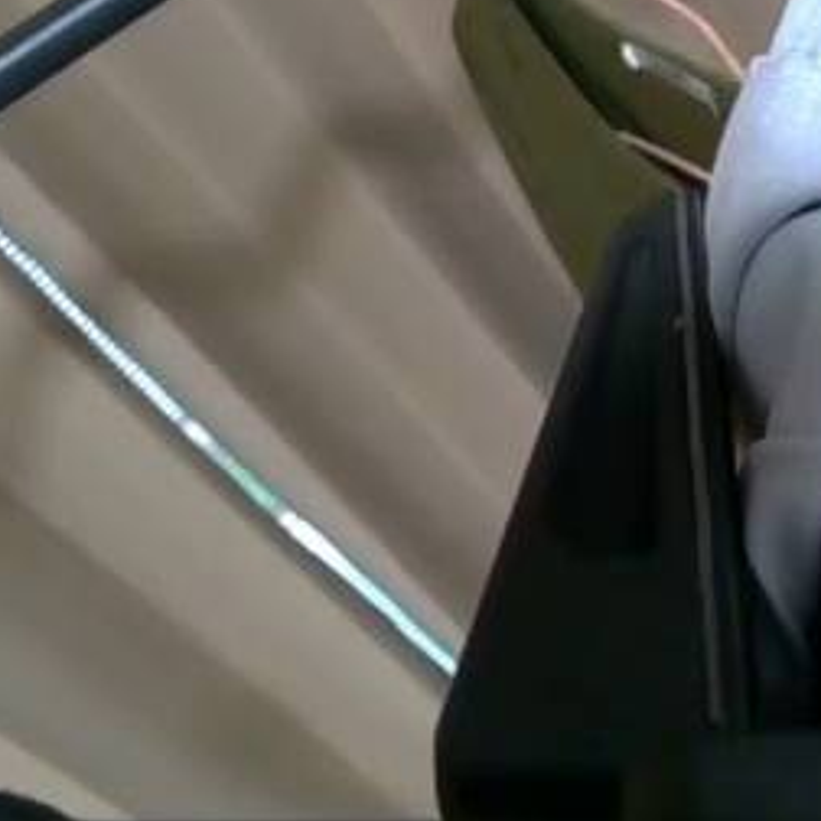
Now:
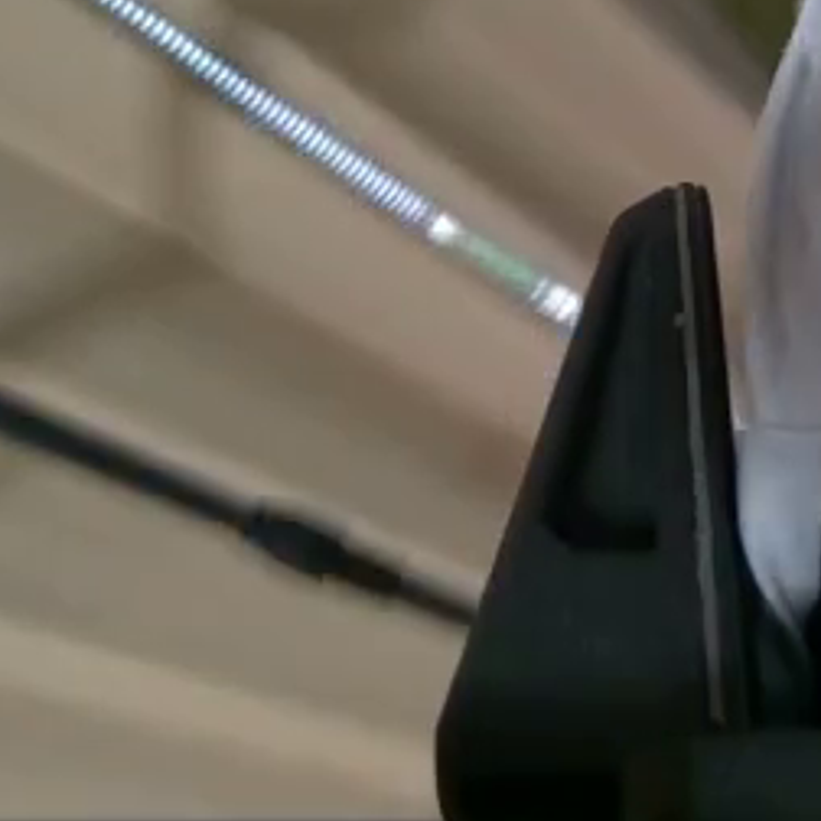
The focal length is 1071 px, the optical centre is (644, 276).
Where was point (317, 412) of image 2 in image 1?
[79, 666]
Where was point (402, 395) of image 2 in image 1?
[174, 658]
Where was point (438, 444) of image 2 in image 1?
[199, 715]
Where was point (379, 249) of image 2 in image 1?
[192, 506]
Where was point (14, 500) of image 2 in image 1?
out of view
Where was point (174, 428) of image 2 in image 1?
out of view
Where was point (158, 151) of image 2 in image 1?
out of view
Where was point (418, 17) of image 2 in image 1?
[289, 294]
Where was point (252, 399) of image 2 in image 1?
[12, 645]
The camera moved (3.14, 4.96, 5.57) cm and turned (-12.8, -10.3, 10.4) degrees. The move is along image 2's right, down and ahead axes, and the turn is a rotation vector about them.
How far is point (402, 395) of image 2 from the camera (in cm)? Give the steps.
Match in image 1: (174, 658)
Lens distortion: small
With the camera's turn undone = (174, 658) rotated by (12.8, 10.3, -10.4) degrees = (454, 445)
Parallax in x = 454 − 402 = 52 px
Pixels from centre = 454 − 644 = -190 px
Depth = (focal length × move right − pixels from centre × move ahead) / parallax = (1071 × 3.14 − (-190) × 5.57) / 52 = (3362.94 − (-1058.3)) / 52 = 4421.24 / 52 = 85.0 cm
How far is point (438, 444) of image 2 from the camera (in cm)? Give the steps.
Match in image 1: (199, 715)
Lens distortion: small
With the camera's turn undone = (199, 715) rotated by (12.8, 10.3, -10.4) degrees = (487, 489)
Parallax in x = 487 − 438 = 49 px
Pixels from centre = 487 − 644 = -157 px
Depth = (focal length × move right − pixels from centre × move ahead) / parallax = (1071 × 3.14 − (-157) × 5.57) / 49 = (3362.94 − (-874.49)) / 49 = 4237.43 / 49 = 86.5 cm
